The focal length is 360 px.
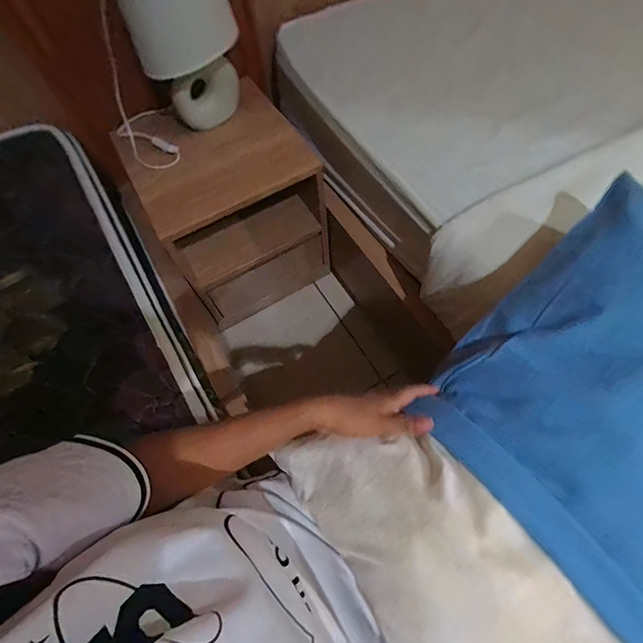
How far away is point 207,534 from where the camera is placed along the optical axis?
24.6 centimetres

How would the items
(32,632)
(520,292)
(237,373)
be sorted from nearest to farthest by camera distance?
(32,632) → (520,292) → (237,373)

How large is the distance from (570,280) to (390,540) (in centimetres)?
36.8

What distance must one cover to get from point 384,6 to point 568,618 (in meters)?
1.08

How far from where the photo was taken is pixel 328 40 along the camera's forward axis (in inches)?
33.87

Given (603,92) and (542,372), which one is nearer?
(542,372)

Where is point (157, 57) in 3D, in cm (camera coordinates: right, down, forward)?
(-32.2, -51.9, 71.4)

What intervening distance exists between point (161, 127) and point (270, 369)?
28.43 inches

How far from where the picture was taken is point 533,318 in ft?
1.45

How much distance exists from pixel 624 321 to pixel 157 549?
1.608 ft

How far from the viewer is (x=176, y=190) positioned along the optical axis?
0.81 metres

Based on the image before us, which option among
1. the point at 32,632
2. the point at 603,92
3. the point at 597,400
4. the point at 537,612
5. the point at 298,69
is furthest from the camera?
the point at 298,69

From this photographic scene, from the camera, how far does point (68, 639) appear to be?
0.17m

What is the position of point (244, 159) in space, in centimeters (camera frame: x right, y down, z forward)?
(-17.1, -36.2, 81.1)

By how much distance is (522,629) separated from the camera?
29.2 cm

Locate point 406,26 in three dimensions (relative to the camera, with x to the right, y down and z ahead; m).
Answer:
(0.194, -0.673, 0.828)

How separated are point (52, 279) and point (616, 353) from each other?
89.2cm

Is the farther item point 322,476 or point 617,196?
point 617,196

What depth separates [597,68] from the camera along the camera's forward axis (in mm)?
754

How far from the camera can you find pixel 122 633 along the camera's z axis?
0.18m

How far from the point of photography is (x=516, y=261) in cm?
57.3

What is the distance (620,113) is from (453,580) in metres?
0.95

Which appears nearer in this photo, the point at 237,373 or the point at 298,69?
the point at 298,69
